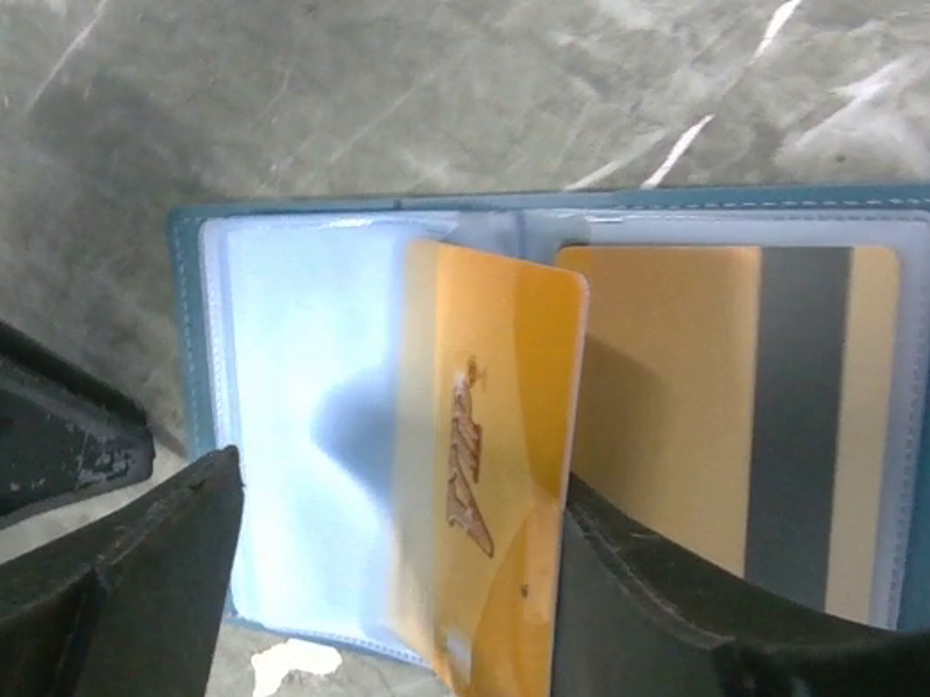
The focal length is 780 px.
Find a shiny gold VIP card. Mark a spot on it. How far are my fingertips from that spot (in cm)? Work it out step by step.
Where the fingertips would meet: at (379, 470), depth ≈ 14.9 cm
Shiny gold VIP card: at (492, 341), depth ≈ 13.0 cm
Forward = object depth - fingertip depth = 13.0 - 14.9 = -1.9 cm
Right of the fingertips ≈ 2.0 cm
Down from the fingertips ≈ -2.4 cm
Straight-line distance = √(forward² + right² + down²) = √((-1.9)² + 2.0² + (-2.4)²) = 3.7 cm
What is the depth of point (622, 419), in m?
0.135
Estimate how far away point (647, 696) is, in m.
0.076
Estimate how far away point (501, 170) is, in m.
0.150
